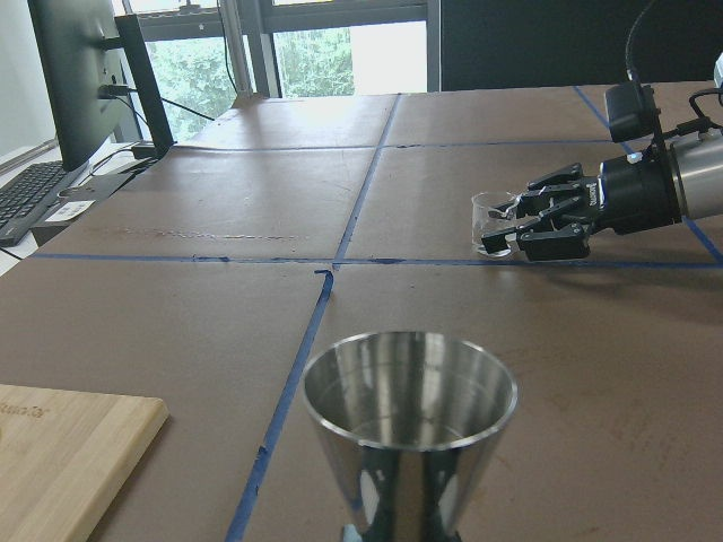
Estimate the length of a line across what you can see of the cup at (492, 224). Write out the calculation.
True span ~ 4.7 cm
Opposite edges: (472, 224), (516, 224)
Apparent span = 516 - 472 = 44 px
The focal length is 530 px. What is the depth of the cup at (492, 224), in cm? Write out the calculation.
Depth = focal length * true span / apparent span = 530 * 4.7 / 44 = 56.6 cm
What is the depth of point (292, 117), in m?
1.142
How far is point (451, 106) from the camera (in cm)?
112.5
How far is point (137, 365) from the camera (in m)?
0.461
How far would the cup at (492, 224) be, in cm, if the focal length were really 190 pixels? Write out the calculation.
Depth = focal length * true span / apparent span = 190 * 4.7 / 44 = 20.3 cm
